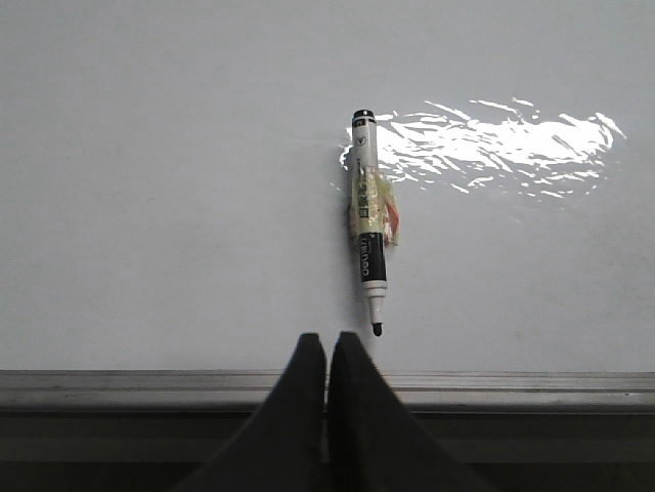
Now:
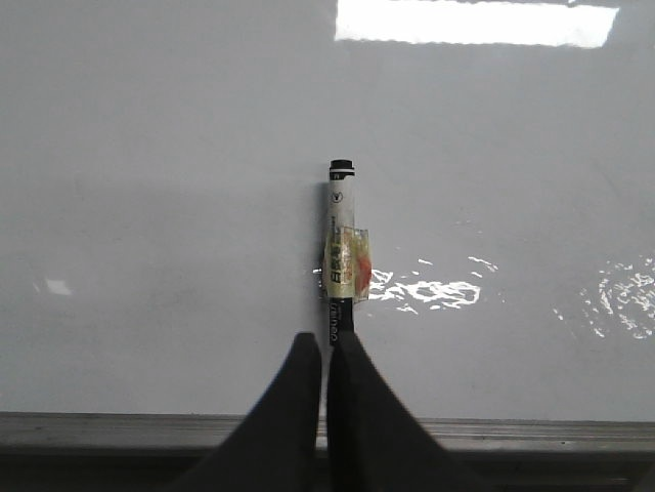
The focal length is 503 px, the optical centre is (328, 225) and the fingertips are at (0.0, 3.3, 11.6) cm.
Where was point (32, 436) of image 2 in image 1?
[48, 394]
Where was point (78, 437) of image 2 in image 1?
[97, 395]
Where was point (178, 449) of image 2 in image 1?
[203, 406]
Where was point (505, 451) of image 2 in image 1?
[563, 404]
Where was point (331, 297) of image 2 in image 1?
[361, 233]
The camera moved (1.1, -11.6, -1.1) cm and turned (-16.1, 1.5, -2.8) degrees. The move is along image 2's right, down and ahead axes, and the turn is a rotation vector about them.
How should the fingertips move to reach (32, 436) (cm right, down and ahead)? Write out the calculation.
Match in image 1: (48, 394)
Lens distortion: small
Corrected for the turn = (48, 394) rotated by (16.1, -1.5, 2.8) degrees = (40, 235)
Shift in y = 235 - 436 = -201 px
Pixels from centre = 235 - 225 = 10 px
Depth = (focal length * move down - pixels from centre * move ahead) / shift = (503 * (-11.6) - 10 * (-1.1)) / (-201) = (-5834.8 - (-11)) / (-201) = -5823.8 / (-201) = 29.0 cm
Right of the camera: about -16.9 cm
Down from the camera: about 12.0 cm
From the fingertips = (right, down, depth) - fingertips = (-16.9, 12.0, 29.0) - (0.0, 3.3, 11.6) = (-16.9, 8.7, 17.4) cm
Would the fingertips close on that exact spot? no
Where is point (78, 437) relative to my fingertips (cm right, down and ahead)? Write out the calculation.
Match in image 1: (97, 395)
Lens distortion: small
Corrected for the turn = (97, 395) rotated by (16.1, -1.5, 2.8) degrees = (88, 238)
Shift in y = 238 - 437 = -199 px
Pixels from centre = 238 - 225 = 13 px
Depth = (focal length * move down - pixels from centre * move ahead) / shift = (503 * (-11.6) - 13 * (-1.1)) / (-199) = (-5834.8 - (-14.3)) / (-199) = -5820.5 / (-199) = 29.2 cm
Right of the camera: about -14.3 cm
Down from the camera: about 12.1 cm
From the fingertips = (right, down, depth) - fingertips = (-14.3, 12.1, 29.2) - (0.0, 3.3, 11.6) = (-14.3, 8.8, 17.6) cm
Would the fingertips close on that exact spot? no
